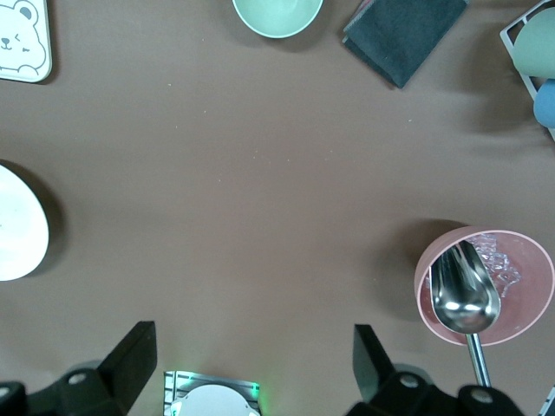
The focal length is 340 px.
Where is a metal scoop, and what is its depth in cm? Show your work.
Location: (465, 296)
Opposite edges: (447, 328), (500, 301)
Size in the image = sqrt((500 - 447)**2 + (328 - 301)**2) = 59 px
Physical size ~ 8.7 cm
Distance = focal length * physical size / size in the image = 340 * 8.7 / 59 = 50.1 cm
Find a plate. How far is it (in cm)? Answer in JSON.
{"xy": [23, 225], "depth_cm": 58.5}
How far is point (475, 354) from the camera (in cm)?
51.2
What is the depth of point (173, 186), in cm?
56.4
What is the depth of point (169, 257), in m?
0.61
